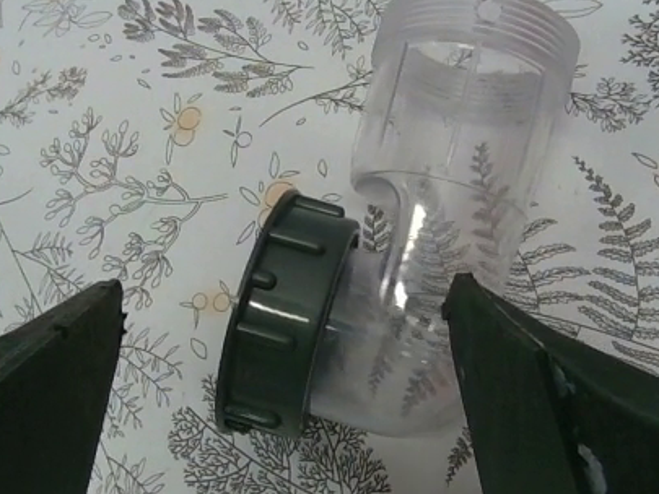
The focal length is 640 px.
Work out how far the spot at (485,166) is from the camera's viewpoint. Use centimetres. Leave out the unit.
17.5
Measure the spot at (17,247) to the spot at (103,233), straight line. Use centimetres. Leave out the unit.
4.5
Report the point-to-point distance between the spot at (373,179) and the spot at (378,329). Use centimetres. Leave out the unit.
4.3
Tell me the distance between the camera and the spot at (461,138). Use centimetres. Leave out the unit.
17.4
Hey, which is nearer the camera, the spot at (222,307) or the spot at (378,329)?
spot at (378,329)
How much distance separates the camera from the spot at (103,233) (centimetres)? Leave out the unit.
25.3
